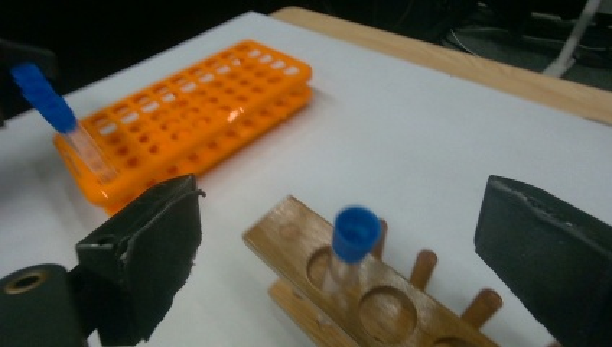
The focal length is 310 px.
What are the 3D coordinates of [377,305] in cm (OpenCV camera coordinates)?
(3.0, 5.5, 13.1)

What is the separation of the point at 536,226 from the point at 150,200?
8.7 centimetres

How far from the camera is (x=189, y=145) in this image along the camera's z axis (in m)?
0.274

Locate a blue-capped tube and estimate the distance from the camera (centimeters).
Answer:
(351, 246), 10.4 centimeters

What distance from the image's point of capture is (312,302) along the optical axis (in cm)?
13.4

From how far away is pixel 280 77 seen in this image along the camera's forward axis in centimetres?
33.2

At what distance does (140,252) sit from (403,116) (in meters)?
0.320

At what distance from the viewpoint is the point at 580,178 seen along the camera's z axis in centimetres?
26.0

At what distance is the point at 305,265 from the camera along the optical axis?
144mm

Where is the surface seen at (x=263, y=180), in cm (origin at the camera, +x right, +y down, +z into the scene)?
(-4.0, 0.7, 29.9)

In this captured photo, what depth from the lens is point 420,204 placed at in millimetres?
261

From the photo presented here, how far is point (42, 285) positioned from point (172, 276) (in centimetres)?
2.5

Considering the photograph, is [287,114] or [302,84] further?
[287,114]

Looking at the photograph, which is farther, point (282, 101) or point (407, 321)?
point (282, 101)

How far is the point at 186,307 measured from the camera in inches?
8.79

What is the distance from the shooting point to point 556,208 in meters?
0.068

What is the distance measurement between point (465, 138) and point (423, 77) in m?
0.115

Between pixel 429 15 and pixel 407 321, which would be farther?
pixel 429 15
